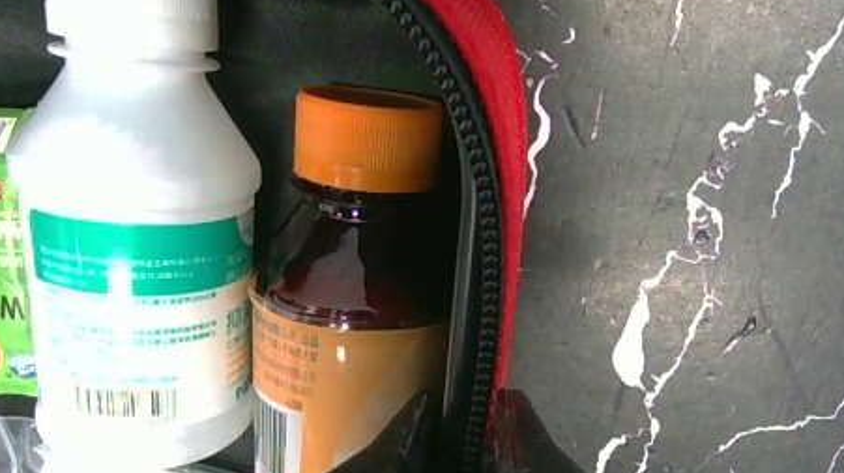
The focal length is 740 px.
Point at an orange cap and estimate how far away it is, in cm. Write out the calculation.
Position in the image: (362, 139)
Edge pixels: (296, 134), (438, 144)
Apparent span = √((438 − 296)² + (144 − 134)²) = 142 px
Actual span ≈ 2.7 cm
Distance from the camera = focal length × actual span / apparent span = 740 × 2.7 / 142 = 14.1 cm
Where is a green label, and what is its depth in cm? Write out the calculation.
Position in the image: (87, 257)
Edge pixels: (139, 296), (141, 225)
Apparent span = √((141 − 139)² + (296 − 225)²) = 71 px
Actual span ≈ 1.4 cm
Distance from the camera = focal length × actual span / apparent span = 740 × 1.4 / 71 = 14.6 cm
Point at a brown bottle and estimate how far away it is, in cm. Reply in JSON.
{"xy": [349, 294], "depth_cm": 14.0}
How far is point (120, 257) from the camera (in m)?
0.13
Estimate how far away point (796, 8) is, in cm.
16.0
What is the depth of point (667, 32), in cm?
16.4
